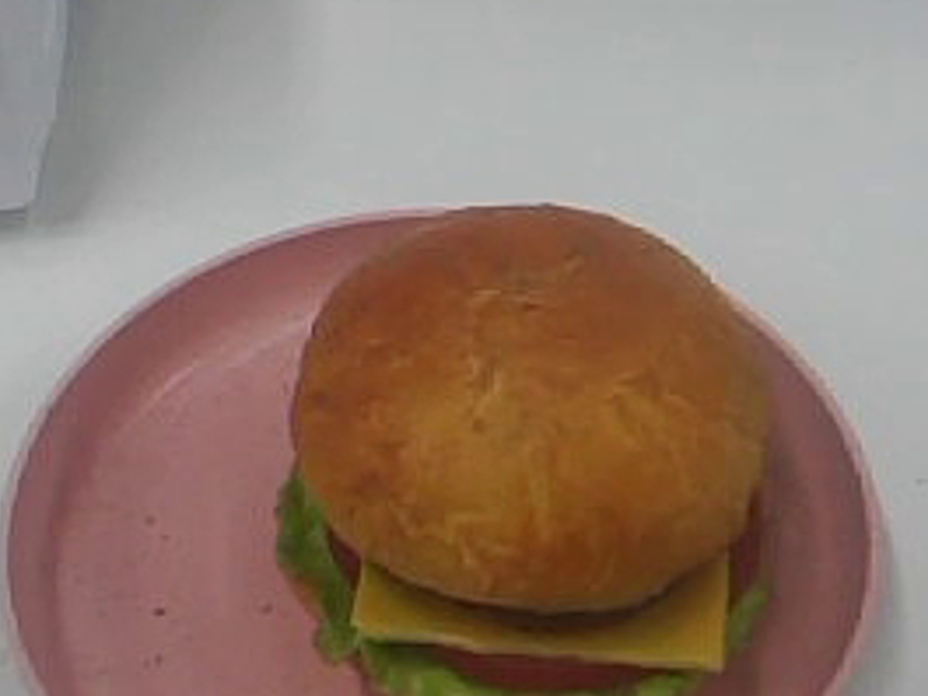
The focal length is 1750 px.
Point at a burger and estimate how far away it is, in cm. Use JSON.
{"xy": [530, 393], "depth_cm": 33.8}
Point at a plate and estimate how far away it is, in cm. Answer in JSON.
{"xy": [173, 666], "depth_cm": 41.7}
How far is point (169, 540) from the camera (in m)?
0.442
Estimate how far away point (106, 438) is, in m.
0.458
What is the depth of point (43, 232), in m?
0.534
